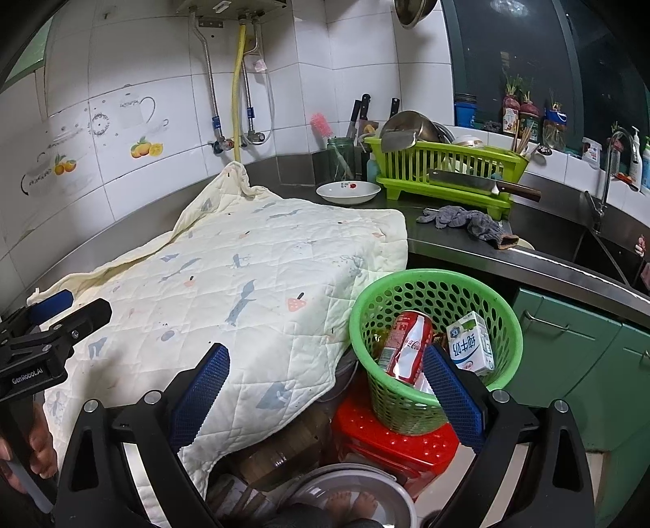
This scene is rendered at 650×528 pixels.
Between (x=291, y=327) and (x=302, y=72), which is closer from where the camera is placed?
(x=291, y=327)

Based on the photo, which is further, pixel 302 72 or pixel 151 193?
pixel 302 72

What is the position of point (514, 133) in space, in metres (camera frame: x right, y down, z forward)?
(0.683, -0.514, 0.584)

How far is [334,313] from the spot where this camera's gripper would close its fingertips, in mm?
261

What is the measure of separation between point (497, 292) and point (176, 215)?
0.837 m

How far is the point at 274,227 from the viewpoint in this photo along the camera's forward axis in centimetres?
55.3

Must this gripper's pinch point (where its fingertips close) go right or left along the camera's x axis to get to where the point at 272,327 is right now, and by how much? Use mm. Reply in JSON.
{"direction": "left", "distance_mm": 66}

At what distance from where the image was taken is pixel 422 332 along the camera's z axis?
334mm

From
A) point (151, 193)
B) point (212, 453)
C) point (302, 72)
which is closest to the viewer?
point (212, 453)

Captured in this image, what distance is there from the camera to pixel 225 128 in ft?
2.170

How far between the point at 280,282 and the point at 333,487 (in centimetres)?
60.7

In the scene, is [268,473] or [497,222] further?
[268,473]

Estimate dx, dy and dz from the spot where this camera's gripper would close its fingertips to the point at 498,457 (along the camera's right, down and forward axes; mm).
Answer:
(43, 10, -90)

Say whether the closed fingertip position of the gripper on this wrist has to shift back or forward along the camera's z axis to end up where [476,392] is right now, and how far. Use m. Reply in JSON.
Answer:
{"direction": "back", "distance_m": 0.060}

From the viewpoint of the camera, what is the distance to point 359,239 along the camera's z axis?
1.531ft

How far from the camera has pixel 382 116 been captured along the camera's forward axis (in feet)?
2.644

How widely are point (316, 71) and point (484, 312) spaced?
0.946 meters

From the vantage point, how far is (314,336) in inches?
13.51

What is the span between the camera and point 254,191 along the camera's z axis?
2.403 feet

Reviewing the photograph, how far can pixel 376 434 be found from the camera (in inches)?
16.44

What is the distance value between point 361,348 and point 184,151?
706 mm

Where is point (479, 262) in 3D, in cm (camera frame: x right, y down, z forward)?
(29.9, -2.7, 41.6)

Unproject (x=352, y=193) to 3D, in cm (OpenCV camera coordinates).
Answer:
(8.5, -25.2, 73.0)

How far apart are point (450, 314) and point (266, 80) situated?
3.162ft

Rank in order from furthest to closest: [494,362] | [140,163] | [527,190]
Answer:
[140,163] > [527,190] > [494,362]

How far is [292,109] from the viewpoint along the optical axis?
29.39 inches

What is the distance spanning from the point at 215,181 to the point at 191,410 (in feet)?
2.427
